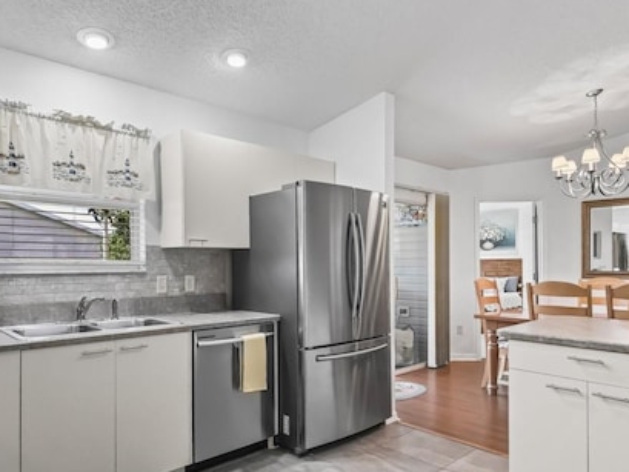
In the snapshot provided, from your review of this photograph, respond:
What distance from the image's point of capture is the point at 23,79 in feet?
8.73

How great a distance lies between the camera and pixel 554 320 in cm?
272

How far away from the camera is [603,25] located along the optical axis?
2.91 m

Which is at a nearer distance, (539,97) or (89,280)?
(89,280)

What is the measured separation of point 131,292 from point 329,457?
1.70 meters

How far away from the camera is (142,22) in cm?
253

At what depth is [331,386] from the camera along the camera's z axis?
2.98m

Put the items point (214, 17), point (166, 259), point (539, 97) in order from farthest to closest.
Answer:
point (539, 97) > point (166, 259) > point (214, 17)

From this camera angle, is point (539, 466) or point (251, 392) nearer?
point (539, 466)

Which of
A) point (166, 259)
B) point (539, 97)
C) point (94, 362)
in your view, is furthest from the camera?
point (539, 97)

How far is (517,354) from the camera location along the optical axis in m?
2.27

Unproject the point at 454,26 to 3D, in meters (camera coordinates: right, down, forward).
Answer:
(0.81, -1.20, 2.84)

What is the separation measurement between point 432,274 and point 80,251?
4.07 m

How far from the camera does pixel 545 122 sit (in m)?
4.57

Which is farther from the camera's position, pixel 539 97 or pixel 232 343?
pixel 539 97

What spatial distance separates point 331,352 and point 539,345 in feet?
4.17

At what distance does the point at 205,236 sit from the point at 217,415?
3.82 feet

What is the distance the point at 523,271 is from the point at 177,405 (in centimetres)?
629

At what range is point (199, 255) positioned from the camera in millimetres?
3333

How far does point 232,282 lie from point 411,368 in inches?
113

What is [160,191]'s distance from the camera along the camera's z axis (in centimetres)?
317

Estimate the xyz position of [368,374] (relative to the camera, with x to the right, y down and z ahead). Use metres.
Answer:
(0.38, 1.00, 3.23)

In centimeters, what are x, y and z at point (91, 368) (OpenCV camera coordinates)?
(-110, 66, 215)
